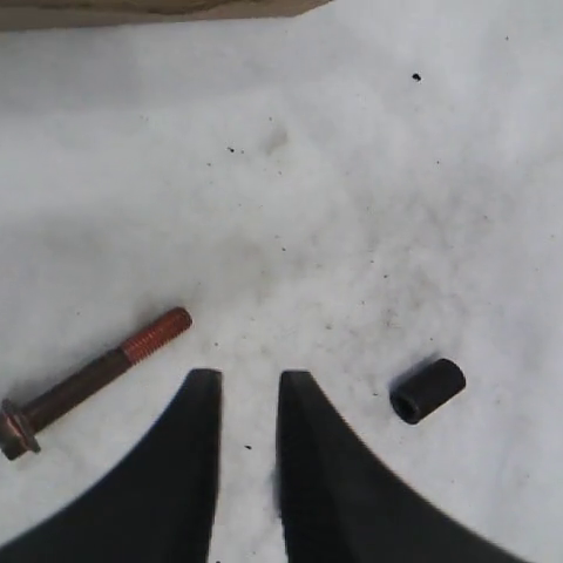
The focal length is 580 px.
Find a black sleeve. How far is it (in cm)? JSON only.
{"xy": [427, 388], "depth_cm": 26.8}
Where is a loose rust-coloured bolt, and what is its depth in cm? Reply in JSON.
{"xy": [92, 381], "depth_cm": 18.7}
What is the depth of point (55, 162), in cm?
19.1
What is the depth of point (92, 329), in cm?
20.1
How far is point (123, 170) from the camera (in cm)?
20.2
